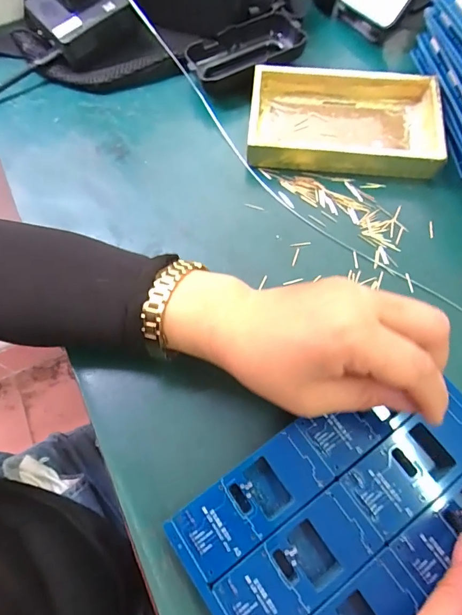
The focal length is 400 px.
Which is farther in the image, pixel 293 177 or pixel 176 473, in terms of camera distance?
pixel 293 177

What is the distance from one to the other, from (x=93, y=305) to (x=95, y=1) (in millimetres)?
307

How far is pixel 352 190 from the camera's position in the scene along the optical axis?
1.090ft

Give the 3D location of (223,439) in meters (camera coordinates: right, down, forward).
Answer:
(-0.005, 0.086, 0.262)

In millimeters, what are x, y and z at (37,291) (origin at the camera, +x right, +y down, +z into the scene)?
(-121, -10, 252)

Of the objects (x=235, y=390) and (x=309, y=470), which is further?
(x=235, y=390)

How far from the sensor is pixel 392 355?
7.08 inches

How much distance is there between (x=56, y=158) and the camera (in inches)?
14.05

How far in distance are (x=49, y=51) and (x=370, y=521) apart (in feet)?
1.541

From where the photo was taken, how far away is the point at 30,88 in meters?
0.387

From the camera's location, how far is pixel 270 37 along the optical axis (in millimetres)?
386

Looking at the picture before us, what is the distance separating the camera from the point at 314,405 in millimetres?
204

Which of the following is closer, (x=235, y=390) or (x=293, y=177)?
(x=235, y=390)

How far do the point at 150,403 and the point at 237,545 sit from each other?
4.00 inches

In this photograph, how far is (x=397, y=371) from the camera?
180mm

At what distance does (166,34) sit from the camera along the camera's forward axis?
0.399 metres

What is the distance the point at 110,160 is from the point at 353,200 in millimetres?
210

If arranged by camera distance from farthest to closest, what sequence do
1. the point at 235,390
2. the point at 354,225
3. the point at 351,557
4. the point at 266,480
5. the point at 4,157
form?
the point at 4,157
the point at 354,225
the point at 235,390
the point at 266,480
the point at 351,557

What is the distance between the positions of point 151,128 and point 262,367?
265 millimetres

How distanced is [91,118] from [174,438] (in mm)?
298

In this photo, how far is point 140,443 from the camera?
263 millimetres

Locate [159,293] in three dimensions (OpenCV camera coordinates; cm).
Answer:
(-4.1, -0.8, 22.8)

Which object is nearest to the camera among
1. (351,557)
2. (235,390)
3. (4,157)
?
(351,557)
